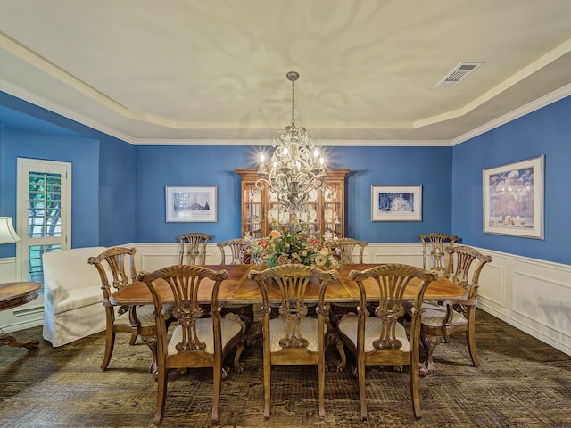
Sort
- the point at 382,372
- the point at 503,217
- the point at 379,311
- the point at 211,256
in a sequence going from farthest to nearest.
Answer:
the point at 211,256, the point at 503,217, the point at 382,372, the point at 379,311

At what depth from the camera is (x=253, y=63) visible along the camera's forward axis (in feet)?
7.71

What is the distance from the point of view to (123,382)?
221cm

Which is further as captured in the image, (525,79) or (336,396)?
(525,79)

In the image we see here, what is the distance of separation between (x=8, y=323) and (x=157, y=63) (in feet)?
11.3

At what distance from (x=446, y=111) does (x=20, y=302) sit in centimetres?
522

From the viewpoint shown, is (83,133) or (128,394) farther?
(83,133)

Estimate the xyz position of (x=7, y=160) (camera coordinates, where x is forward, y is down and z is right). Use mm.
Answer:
(3164, -654, -3368)

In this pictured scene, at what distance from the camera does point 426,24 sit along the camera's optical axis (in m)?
1.88

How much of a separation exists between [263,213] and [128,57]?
8.31 ft

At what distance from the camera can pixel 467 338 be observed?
2.42 meters

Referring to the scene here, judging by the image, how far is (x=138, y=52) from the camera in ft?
7.17

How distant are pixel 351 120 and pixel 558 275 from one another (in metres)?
2.94

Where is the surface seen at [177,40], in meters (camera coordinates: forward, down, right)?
(2.05, -1.36, -0.84)

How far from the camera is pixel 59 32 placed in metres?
1.94

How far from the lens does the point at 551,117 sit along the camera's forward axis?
9.26 feet

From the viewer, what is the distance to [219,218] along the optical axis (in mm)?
4477

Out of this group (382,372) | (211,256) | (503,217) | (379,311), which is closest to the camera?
(379,311)

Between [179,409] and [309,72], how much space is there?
3011mm

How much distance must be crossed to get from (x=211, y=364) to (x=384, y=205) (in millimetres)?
3639

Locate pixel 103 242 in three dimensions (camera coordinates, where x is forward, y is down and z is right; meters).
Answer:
(3.87, 0.42, -2.69)

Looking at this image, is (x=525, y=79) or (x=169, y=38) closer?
(x=169, y=38)

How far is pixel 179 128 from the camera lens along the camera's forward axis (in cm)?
387
